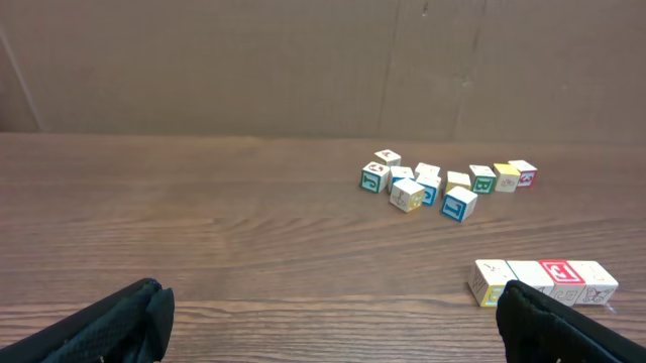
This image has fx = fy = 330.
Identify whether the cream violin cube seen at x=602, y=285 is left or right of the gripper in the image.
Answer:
right
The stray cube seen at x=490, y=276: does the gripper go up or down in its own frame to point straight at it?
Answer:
down
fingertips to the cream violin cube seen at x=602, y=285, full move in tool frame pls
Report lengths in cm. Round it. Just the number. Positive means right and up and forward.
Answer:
(25, -14, 15)
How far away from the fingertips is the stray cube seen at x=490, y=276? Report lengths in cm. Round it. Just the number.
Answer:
25
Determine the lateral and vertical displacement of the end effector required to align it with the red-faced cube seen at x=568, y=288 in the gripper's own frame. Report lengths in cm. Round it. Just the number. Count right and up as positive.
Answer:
(22, -14)
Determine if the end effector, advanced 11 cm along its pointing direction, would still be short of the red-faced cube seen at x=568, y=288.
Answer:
yes
